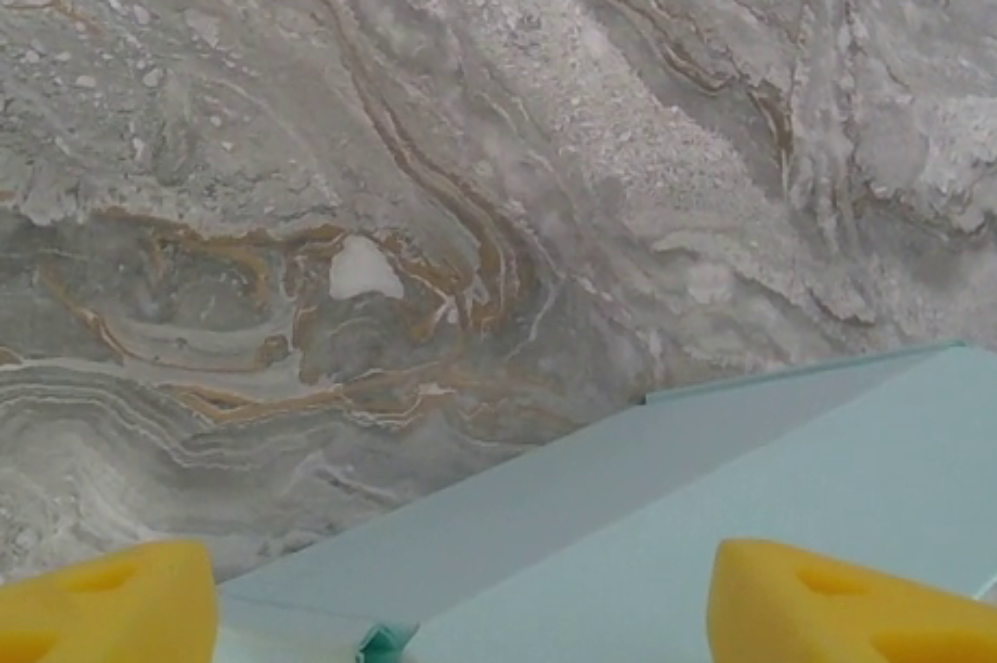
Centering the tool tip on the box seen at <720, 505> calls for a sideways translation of 4.0cm to the right.
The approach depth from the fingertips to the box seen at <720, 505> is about 3.2cm.
